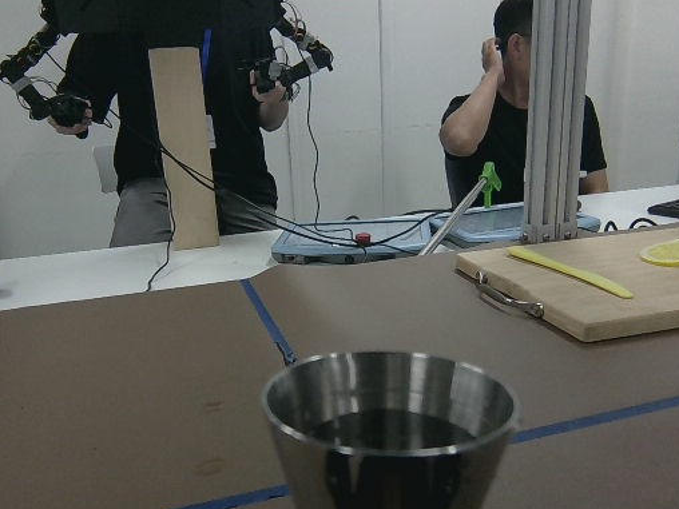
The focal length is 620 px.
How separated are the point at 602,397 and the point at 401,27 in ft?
8.109

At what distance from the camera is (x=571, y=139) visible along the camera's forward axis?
2.523ft

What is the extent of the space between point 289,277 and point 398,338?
0.217 meters

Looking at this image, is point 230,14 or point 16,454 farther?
point 230,14

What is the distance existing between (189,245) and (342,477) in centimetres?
122.7

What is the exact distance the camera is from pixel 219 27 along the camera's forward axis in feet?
3.965

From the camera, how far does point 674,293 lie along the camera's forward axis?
22.00 inches

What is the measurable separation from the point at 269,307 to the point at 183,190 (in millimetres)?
706

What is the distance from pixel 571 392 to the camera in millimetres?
429

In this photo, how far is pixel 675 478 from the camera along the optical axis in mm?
332

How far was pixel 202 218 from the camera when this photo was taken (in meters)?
1.279

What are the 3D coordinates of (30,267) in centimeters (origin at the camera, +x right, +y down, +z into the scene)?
(-59.9, 2.6, 119.6)

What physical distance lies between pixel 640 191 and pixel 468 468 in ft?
5.738

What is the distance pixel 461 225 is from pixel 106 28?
0.768 meters

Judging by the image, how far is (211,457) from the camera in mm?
371

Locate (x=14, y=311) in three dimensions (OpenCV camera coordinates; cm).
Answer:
(-34.1, 6.0, 64.6)

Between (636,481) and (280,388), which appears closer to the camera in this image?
(280,388)

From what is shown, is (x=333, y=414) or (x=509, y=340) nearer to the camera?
(x=333, y=414)

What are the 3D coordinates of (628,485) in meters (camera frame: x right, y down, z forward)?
(0.155, 0.124, 0.329)

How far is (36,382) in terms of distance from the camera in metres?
0.479

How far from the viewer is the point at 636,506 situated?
312mm

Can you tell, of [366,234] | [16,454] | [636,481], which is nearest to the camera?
[636,481]

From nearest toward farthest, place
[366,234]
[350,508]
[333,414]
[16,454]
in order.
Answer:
[350,508]
[333,414]
[16,454]
[366,234]
